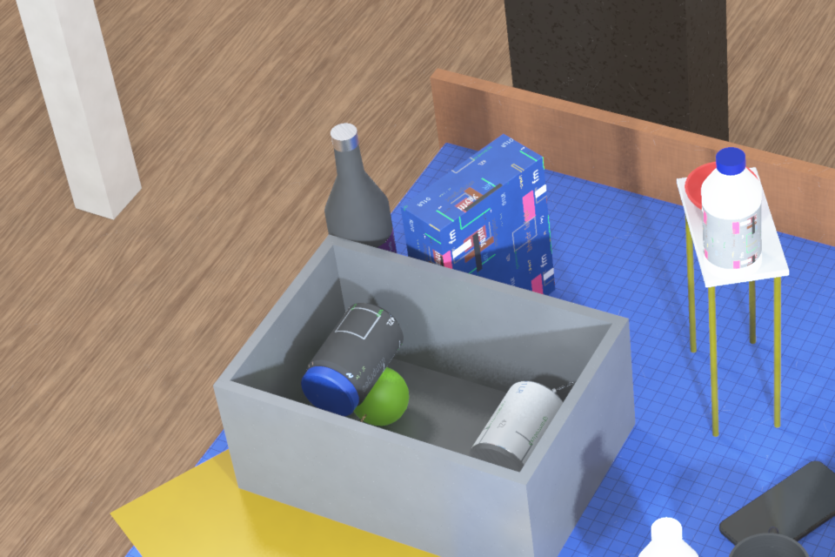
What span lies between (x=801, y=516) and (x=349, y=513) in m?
0.496

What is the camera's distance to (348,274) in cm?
262.6

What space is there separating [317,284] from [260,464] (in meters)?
0.222

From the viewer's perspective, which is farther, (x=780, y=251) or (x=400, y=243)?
(x=400, y=243)

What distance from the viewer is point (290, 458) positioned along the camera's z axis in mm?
2481

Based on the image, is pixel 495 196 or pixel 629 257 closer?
pixel 495 196

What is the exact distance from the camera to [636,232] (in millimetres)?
2811

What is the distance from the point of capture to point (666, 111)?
3.659 metres

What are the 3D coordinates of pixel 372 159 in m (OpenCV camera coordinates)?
(-0.085, -0.226, 4.281)

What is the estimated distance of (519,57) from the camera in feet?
12.280

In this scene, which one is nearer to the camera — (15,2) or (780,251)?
(780,251)

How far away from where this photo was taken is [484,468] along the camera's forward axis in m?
2.326

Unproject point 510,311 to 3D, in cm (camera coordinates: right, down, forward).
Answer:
(10.4, 3.7, 252.9)

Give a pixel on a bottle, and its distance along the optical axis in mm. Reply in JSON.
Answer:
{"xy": [731, 218], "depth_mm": 2304}

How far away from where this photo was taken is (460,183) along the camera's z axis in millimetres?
2587

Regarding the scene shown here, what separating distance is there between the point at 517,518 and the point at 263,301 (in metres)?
1.734

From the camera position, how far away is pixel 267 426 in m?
2.460

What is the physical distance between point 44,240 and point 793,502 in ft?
6.894

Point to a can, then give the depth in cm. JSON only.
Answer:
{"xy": [517, 426], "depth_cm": 249.3}
